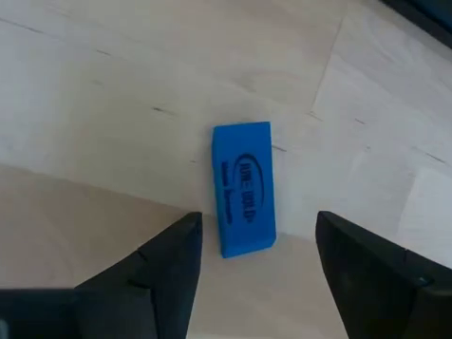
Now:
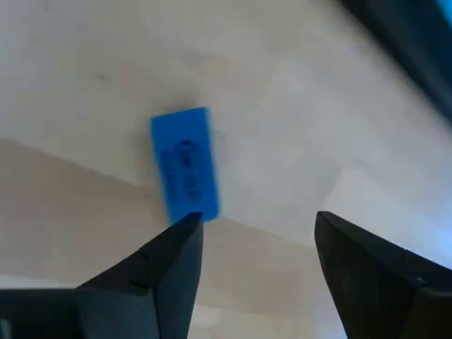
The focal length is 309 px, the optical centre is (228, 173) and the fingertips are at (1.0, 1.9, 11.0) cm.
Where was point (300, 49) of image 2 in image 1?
[346, 51]
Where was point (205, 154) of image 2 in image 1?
[265, 169]
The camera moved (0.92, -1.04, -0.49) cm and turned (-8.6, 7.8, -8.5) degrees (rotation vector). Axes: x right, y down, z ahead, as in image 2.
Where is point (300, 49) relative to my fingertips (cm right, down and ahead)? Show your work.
In image 1: (346, 51)
Lens distortion: small
With the camera's turn undone = (346, 51) rotated by (8.6, -7.8, 8.5) degrees = (326, 18)
Disparity in y = 18 − 49 = -31 px
Pixels from centre = 18 − 173 = -155 px
Depth = (focal length × move down − pixels from centre × move ahead) / disparity = (309 × (-1.04) − (-155) × (-0.49)) / (-31) = (-321.36 − 75.95) / (-31) = -397.31 / (-31) = 12.8 cm
Right of the camera = (x − centre x) × depth / focal length = (300 − 228) × 12.8 / 309 = 3.0 cm
Down from the camera = (y − centre y) × depth / focal length = (49 − 173) × 12.8 / 309 = -5.1 cm
From the fingertips = (right, down, depth) − fingertips = (3.0, -5.1, 12.8) − (1.0, 1.9, 11.0) = (2.0, -7.0, 1.8) cm
Between the fingers? no
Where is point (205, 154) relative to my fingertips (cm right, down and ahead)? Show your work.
In image 1: (265, 169)
Lens distortion: small
With the camera's turn undone = (265, 169) rotated by (8.6, -7.8, 8.5) degrees = (227, 125)
Disparity in y = 125 − 154 = -29 px
Pixels from centre = 125 − 173 = -48 px
Depth = (focal length × move down − pixels from centre × move ahead) / disparity = (309 × (-1.04) − (-48) × (-0.49)) / (-29) = (-321.36 − 23.52) / (-29) = -344.88 / (-29) = 11.9 cm
Right of the camera = (x − centre x) × depth / focal length = (205 − 228) × 11.9 / 309 = -0.9 cm
Down from the camera = (y − centre y) × depth / focal length = (154 − 173) × 11.9 / 309 = -0.7 cm
From the fingertips = (right, down, depth) − fingertips = (-0.9, -0.7, 11.9) − (1.0, 1.9, 11.0) = (-1.9, -2.6, 0.9) cm
Between the fingers? no
